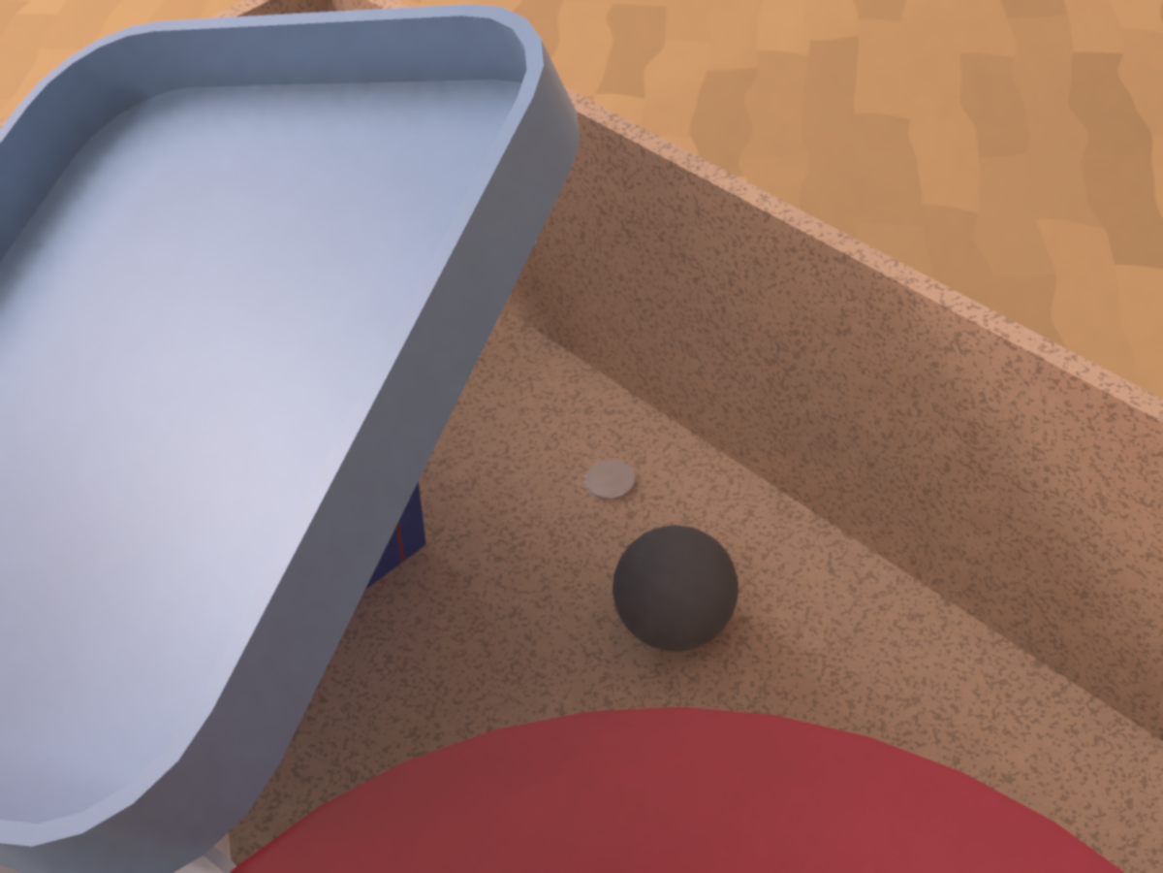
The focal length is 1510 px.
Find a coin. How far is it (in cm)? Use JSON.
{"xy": [610, 480], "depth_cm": 53.6}
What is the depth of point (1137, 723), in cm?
45.4
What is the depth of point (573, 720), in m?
0.352
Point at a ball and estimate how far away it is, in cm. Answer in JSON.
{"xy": [675, 588], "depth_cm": 45.8}
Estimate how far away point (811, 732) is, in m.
0.350
